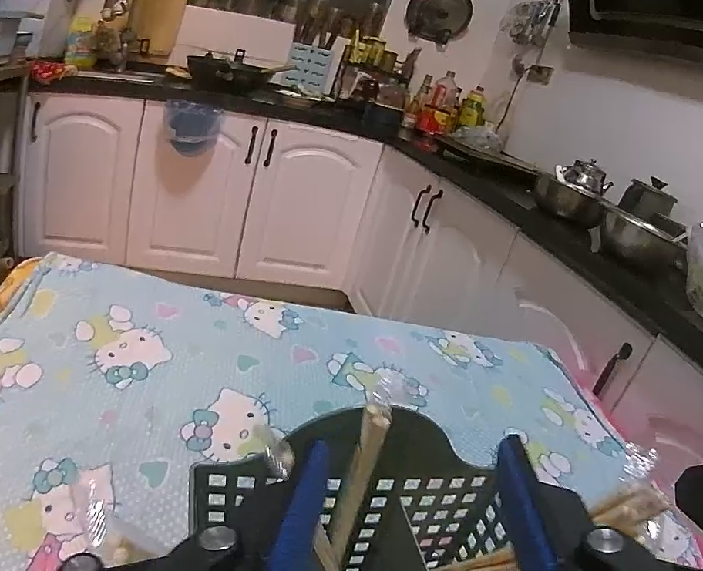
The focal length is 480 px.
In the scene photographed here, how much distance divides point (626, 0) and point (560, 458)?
140.7 centimetres

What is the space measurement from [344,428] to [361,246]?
4.897ft

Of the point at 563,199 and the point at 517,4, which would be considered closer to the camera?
the point at 563,199

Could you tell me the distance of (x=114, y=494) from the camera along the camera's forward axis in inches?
11.54

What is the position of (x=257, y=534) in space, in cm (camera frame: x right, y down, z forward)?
(-1.9, 4.5, 7.8)

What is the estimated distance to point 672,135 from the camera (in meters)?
1.090

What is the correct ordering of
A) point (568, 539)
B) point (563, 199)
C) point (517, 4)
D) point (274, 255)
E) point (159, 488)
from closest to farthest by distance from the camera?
point (568, 539) < point (159, 488) < point (563, 199) < point (274, 255) < point (517, 4)

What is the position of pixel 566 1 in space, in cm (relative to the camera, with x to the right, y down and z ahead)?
(79.8, -115.5, 149.9)

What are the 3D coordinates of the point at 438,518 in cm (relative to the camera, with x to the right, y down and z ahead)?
(5.0, 14.1, 26.0)

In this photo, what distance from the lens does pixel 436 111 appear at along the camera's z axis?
1.753 meters

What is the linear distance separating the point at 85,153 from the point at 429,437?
1515 mm

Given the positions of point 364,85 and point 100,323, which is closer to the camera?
point 100,323

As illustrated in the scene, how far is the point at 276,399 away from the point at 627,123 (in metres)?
1.384

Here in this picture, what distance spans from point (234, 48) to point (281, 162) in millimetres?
700

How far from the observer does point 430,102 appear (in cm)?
176.3

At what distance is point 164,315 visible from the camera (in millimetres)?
523

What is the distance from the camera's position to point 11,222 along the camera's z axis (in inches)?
50.93

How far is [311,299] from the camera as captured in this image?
69.81 inches

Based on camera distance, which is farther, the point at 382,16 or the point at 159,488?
the point at 382,16

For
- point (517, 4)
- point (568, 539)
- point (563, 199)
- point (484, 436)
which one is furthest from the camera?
point (517, 4)

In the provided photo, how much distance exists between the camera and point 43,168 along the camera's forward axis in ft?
4.262

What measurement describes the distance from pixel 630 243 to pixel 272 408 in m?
0.589

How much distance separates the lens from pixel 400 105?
1923 mm
